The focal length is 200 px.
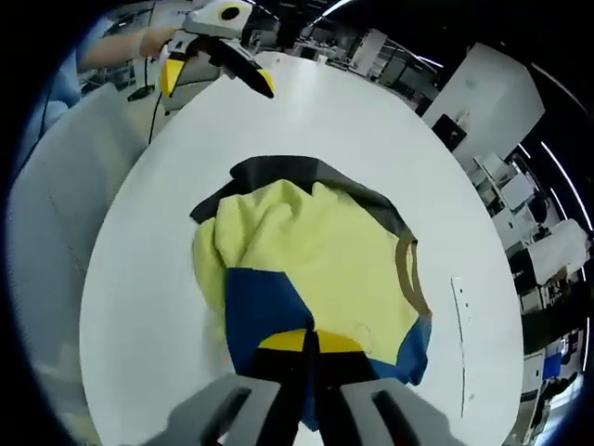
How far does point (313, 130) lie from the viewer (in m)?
0.371

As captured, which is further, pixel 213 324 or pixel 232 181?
pixel 232 181

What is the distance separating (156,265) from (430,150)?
0.911 m

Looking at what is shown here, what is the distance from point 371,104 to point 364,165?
0.560m

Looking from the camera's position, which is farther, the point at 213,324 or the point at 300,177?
the point at 300,177

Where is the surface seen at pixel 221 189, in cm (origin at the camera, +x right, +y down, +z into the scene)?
(-11.0, -6.2, 22.9)

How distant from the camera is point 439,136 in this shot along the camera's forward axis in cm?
177.1

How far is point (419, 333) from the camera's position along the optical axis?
201 millimetres

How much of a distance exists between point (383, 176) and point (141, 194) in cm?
42.5

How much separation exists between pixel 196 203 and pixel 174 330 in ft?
0.484

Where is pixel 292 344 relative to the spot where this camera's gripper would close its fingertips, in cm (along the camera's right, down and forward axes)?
(-1.8, -0.3, -4.3)

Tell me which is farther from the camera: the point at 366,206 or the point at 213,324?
the point at 366,206

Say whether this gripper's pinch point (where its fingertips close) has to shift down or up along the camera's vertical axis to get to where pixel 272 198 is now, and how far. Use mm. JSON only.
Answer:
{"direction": "up", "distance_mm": 92}

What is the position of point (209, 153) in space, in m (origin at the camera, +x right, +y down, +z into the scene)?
(-0.150, -0.128, 0.254)

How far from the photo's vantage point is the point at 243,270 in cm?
13.6

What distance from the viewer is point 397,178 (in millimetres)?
385

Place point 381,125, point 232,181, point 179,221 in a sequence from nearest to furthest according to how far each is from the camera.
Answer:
point 179,221 → point 232,181 → point 381,125

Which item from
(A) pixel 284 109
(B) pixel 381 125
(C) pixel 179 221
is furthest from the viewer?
(B) pixel 381 125

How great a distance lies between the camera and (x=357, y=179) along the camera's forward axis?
0.328 meters

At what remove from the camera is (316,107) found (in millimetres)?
453

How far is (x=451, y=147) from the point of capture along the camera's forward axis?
1.725 m

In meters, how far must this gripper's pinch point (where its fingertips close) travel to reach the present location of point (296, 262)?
0.054

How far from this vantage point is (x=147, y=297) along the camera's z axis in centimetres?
13.9

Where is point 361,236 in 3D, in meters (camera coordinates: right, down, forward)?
(0.072, -0.001, 0.251)

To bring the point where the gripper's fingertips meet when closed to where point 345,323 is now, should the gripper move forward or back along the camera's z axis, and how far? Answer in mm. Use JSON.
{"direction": "forward", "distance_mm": 51}

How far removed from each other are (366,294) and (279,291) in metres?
0.121

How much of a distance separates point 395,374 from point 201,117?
0.511 meters
